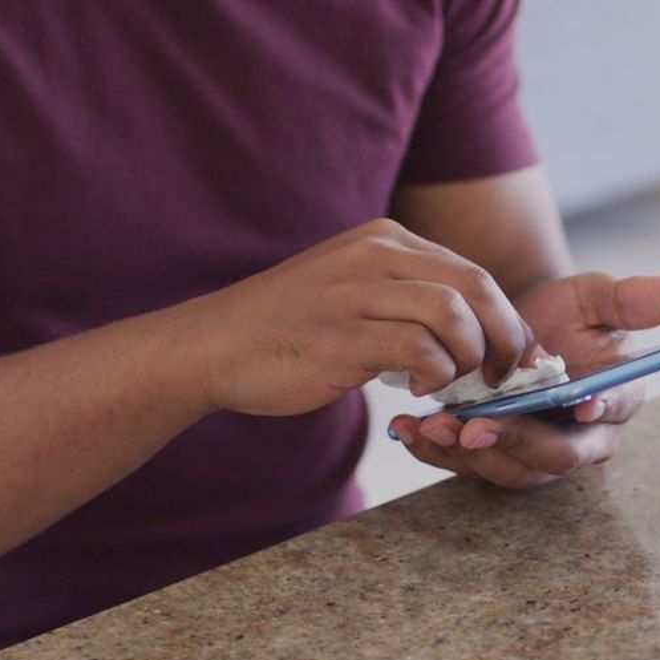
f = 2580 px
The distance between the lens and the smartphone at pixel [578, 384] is 1.07 m.
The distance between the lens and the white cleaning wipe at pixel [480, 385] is 1.13 m.
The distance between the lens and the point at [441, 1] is 1.39 m.
